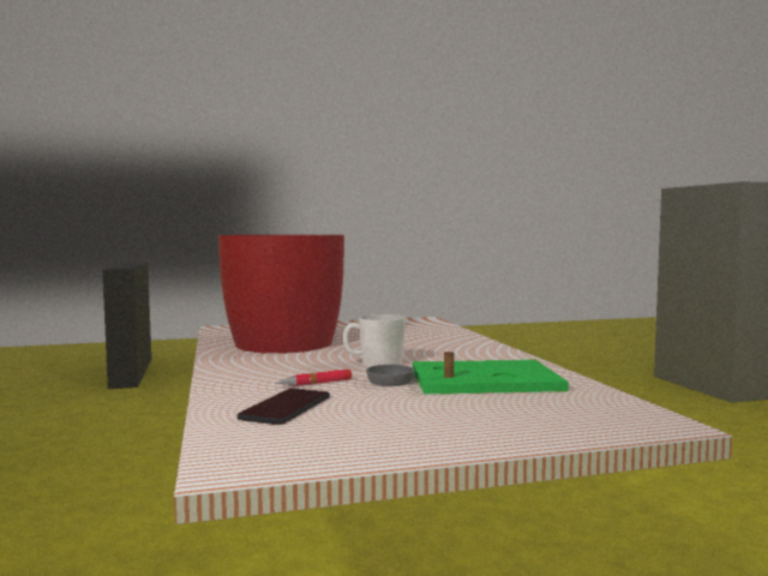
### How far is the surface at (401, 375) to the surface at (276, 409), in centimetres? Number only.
22.0

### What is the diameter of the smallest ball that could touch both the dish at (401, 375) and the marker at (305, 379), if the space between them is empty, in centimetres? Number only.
2.4

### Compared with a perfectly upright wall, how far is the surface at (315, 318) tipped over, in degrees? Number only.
11

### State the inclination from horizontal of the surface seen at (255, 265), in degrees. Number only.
88

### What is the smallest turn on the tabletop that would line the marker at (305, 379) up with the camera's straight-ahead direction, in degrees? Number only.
63

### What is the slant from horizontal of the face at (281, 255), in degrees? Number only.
89

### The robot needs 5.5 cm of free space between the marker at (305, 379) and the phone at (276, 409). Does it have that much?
Nope

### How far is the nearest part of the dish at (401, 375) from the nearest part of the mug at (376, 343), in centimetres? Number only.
5.6

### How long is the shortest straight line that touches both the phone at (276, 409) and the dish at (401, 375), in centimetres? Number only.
8.8

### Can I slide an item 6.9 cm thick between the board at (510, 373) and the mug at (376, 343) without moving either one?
Nope

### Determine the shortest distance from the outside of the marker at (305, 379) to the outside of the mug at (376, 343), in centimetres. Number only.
8.6

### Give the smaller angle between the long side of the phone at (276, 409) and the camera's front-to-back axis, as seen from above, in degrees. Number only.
21

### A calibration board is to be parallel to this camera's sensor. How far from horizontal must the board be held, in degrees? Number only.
85

